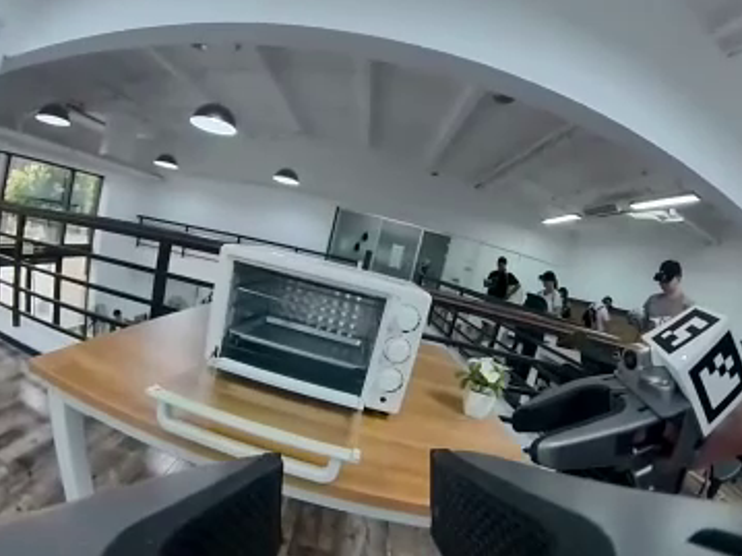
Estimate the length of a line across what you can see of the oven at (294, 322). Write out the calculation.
Physical size: about 43.2 cm
Edges: (210, 300), (416, 356)
Size in pixels = sqrt((416 - 210)^2 + (356 - 300)^2) = 213 px
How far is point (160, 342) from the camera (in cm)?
70.3
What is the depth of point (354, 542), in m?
1.061
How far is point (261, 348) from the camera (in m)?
0.679
